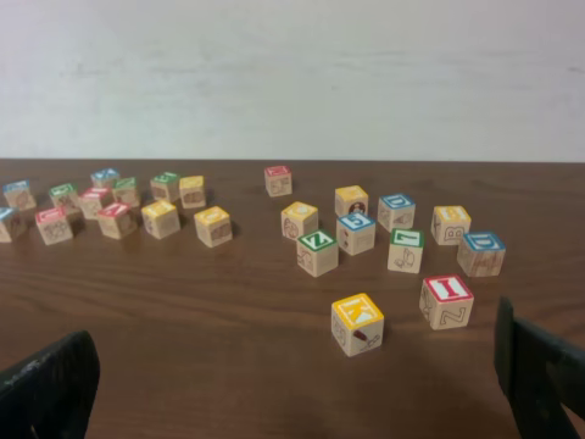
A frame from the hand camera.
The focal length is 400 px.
### A person stands opposite the camera, facing it. Is 'reach left from the yellow block at <358, 311>' the right advice for getting the blue-lettered block at <483, 249>? Answer in JSON.
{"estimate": "yes"}

### Dragging a cursor across the photo from the right edge to the left edge, which would it pass first, the blue-lettered block at <483, 249> or the yellow block at <358, 311>? Answer in JSON.
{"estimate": "the blue-lettered block"}

